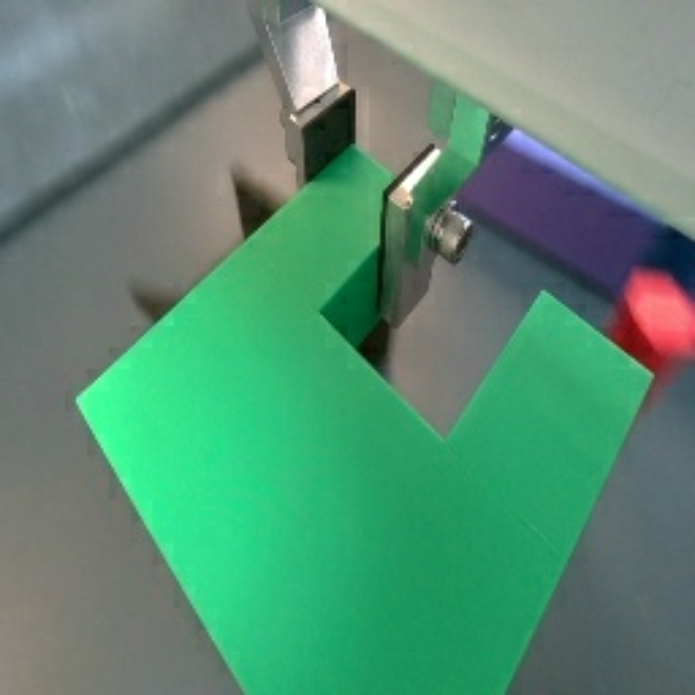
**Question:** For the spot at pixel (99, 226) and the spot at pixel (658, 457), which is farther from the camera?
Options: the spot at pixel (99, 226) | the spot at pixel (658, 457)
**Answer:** the spot at pixel (99, 226)

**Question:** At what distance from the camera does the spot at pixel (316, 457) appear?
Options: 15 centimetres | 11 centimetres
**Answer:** 11 centimetres

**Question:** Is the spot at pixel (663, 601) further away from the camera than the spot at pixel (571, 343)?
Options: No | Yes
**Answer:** Yes

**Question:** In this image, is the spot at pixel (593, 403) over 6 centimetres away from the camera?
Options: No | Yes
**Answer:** Yes

